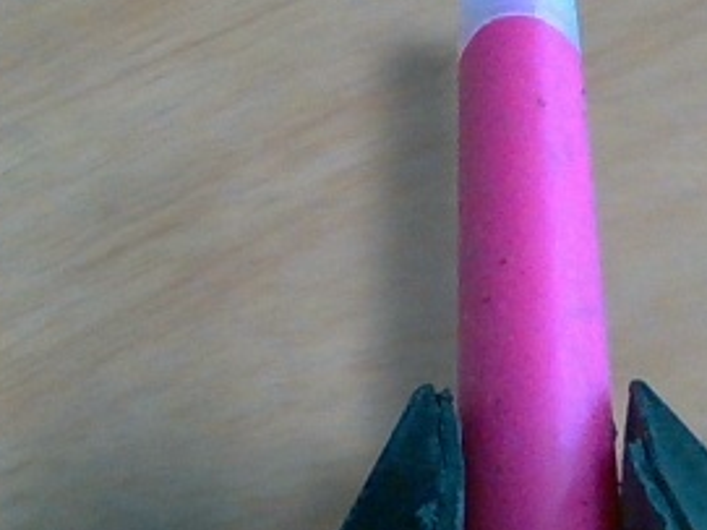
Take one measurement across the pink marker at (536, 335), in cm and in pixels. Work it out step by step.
True span ≈ 1.4 cm
Edge pixels: (459, 339), (605, 333)
Span in the image = √((605 - 459)² + (339 - 333)²) = 146 px
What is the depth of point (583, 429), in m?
0.093
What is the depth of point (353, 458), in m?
0.139
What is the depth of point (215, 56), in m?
0.187
